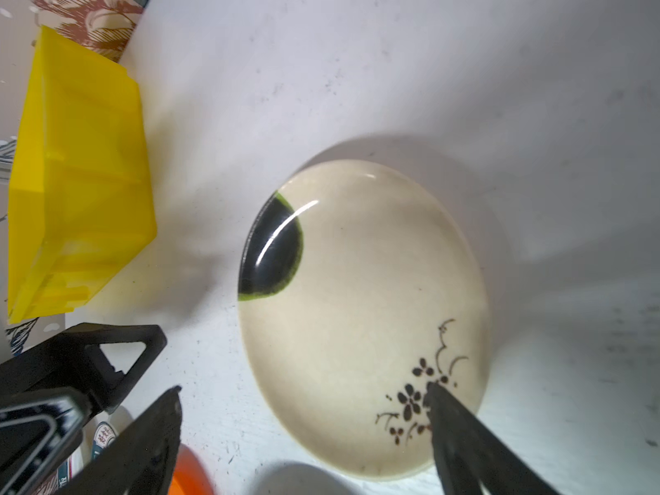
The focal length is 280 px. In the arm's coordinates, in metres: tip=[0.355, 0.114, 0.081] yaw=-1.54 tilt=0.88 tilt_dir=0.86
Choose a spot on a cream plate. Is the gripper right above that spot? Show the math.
Cream plate: at (364, 310)
Going straight down, the gripper lands at: (390, 355)
Offset right in the picture ≈ -0.014 m
Offset up in the picture ≈ 0.019 m
Picture right, in the arm's axes = (cos(yaw), sin(yaw)) = (cos(-1.54), sin(-1.54)) = (0.031, -1.000)
Picture up, in the arm's axes = (-sin(yaw), cos(yaw)) = (1.000, 0.031)
Move = offset right * picture right + offset up * picture up = -0.014 * (0.031, -1.000) + 0.019 * (1.000, 0.031) = (0.019, 0.015) m
Goal = tip + move = (0.355, 0.114) + (0.019, 0.015) = (0.374, 0.129) m
Length of the move = sqrt(0.019^2 + 0.015^2) = 0.024 m
Lined up (within 0.02 m)? 0.024 >= 0.02, so no
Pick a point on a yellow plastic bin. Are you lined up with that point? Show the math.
Yellow plastic bin: at (81, 205)
Going straight down, the gripper lands at: (390, 355)
Offset right in the picture ≈ -0.281 m
Offset up in the picture ≈ 0.100 m
Picture right, in the arm's axes = (cos(yaw), sin(yaw)) = (cos(-1.54), sin(-1.54)) = (0.031, -1.000)
Picture up, in the arm's axes = (-sin(yaw), cos(yaw)) = (1.000, 0.031)
Move = offset right * picture right + offset up * picture up = -0.281 * (0.031, -1.000) + 0.100 * (1.000, 0.031) = (0.091, 0.284) m
Goal = tip + move = (0.355, 0.114) + (0.091, 0.284) = (0.446, 0.398) m
Length of the move = sqrt(0.091^2 + 0.284^2) = 0.298 m
Lined up (within 0.02 m)? 0.298 >= 0.02, so no
